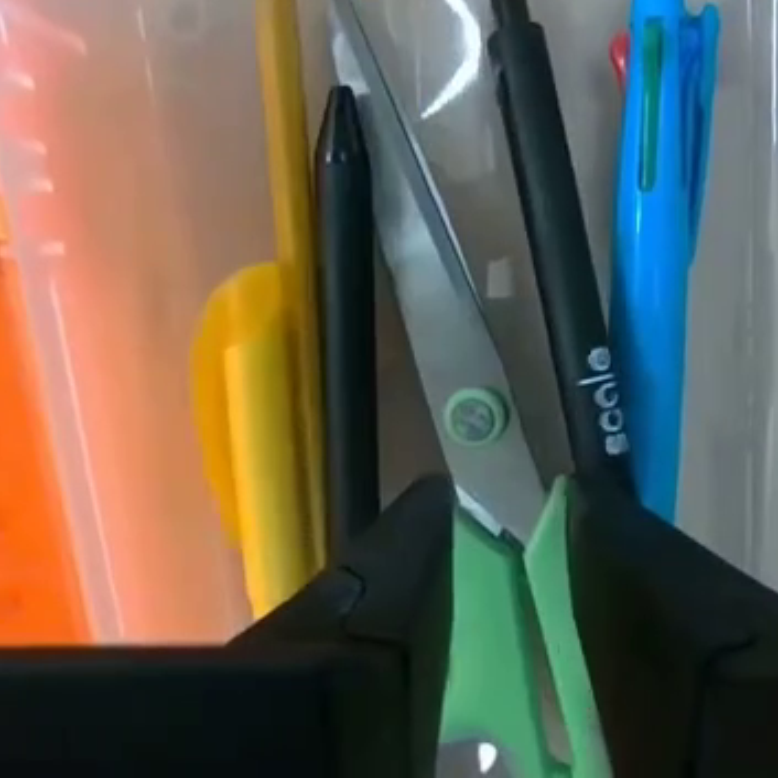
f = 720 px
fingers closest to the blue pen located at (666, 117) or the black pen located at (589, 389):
the black pen
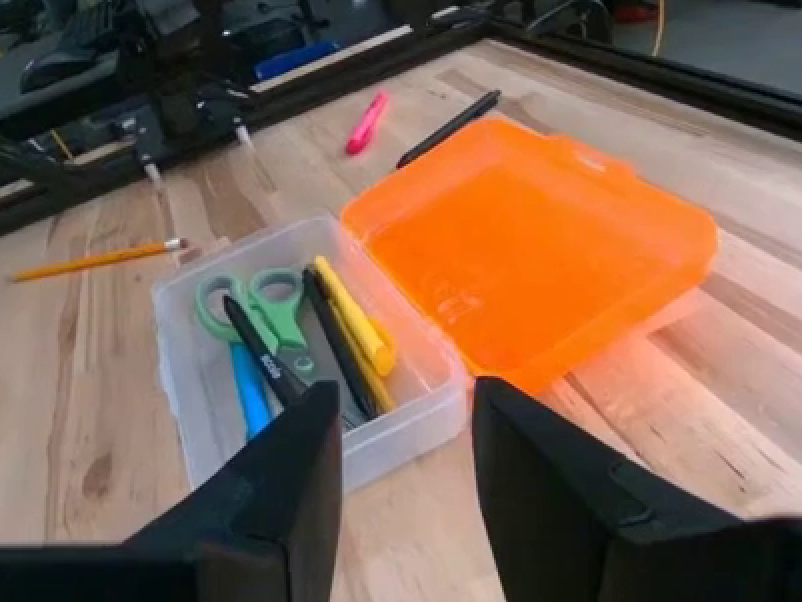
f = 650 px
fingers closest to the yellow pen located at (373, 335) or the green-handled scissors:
the yellow pen
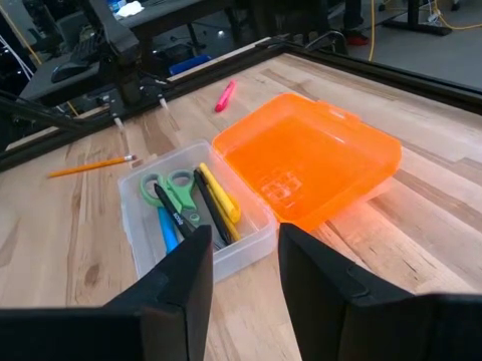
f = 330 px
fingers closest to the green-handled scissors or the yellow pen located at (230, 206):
the yellow pen
